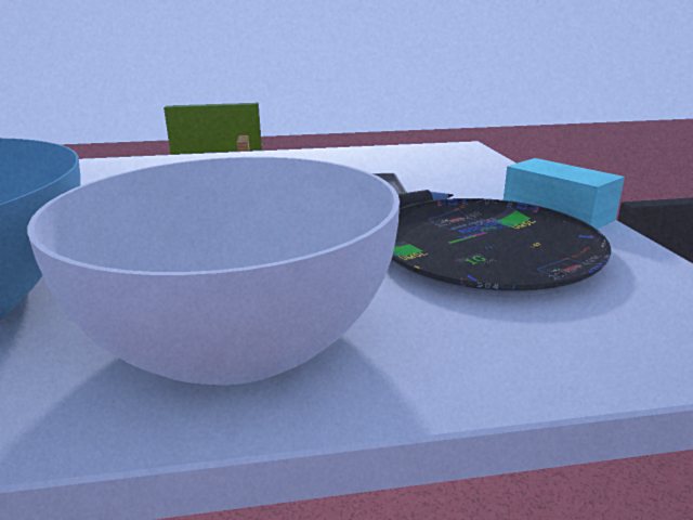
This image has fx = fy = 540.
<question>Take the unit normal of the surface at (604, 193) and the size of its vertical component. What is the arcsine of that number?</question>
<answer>roughly 0 degrees</answer>
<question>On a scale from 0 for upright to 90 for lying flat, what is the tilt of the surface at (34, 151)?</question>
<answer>roughly 6 degrees</answer>
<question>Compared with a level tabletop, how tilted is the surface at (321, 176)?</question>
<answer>roughly 88 degrees</answer>
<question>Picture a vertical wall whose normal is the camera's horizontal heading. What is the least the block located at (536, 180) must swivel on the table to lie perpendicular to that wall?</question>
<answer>roughly 39 degrees</answer>
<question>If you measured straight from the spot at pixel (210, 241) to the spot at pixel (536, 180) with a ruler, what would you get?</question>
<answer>roughly 11.9 inches</answer>
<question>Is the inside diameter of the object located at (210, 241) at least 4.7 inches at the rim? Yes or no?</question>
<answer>yes</answer>
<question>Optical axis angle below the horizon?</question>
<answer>roughly 25 degrees</answer>
